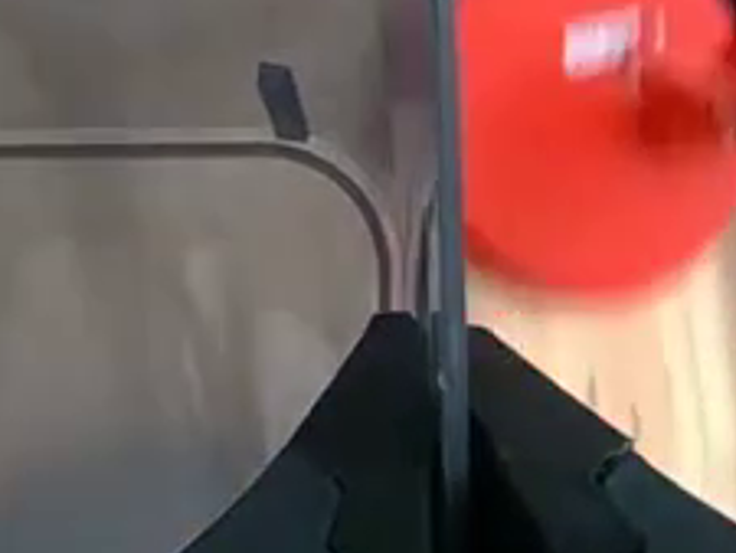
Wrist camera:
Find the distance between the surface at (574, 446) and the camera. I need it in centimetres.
7.8 cm.
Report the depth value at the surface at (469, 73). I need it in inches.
Maybe 15.3 in.
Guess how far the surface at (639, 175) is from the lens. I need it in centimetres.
It's 40.9 cm away.
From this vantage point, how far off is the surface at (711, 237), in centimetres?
Maybe 42.3 cm.
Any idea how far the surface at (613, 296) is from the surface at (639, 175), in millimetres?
48 mm or so.
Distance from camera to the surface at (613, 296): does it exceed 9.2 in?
yes
